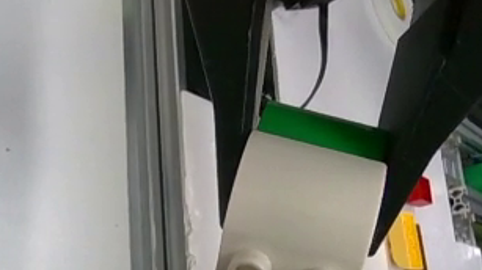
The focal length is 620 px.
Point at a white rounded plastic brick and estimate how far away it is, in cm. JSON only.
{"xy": [295, 240], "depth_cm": 13.5}
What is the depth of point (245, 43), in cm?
12.3
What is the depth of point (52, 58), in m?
0.378
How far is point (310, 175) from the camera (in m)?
0.137
